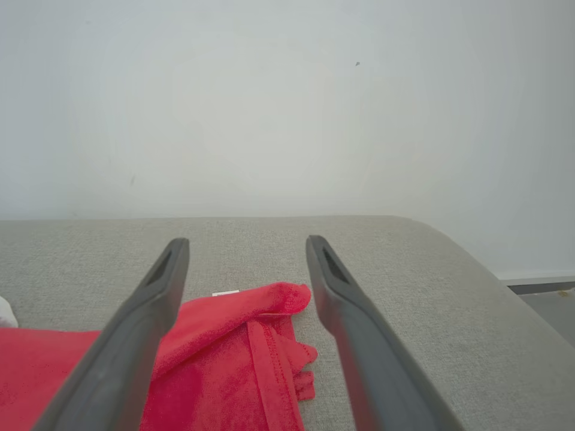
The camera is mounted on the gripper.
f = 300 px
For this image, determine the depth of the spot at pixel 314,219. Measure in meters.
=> 0.426 m
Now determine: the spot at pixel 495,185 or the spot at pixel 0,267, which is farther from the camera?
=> the spot at pixel 495,185
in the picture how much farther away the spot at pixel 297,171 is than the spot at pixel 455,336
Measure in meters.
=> 0.286 m
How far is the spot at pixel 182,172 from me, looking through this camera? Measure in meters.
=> 0.504 m
